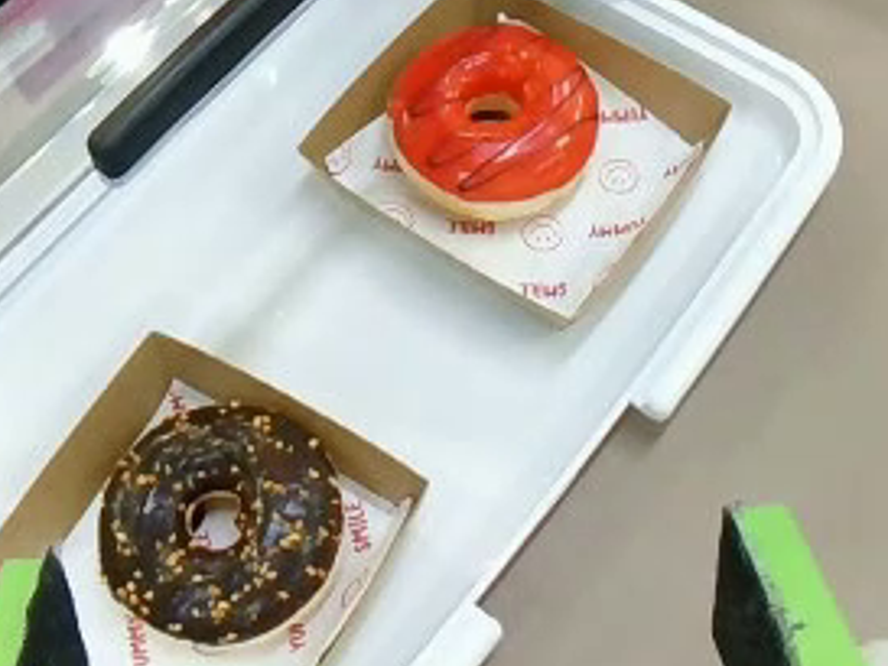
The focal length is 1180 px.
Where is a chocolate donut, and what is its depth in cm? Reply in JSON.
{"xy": [226, 596], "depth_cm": 39.9}
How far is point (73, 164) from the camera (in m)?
0.318
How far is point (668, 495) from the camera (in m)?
0.442
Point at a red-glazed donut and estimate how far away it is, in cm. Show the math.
Location: (492, 108)
Edge pixels: (391, 121), (596, 121)
Size in the image = 596 - 391 = 205 px
Physical size: about 8.8 cm
Depth = focal length * physical size / size in the image = 1180 * 8.8 / 205 = 50.7 cm
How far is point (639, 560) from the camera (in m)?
0.429
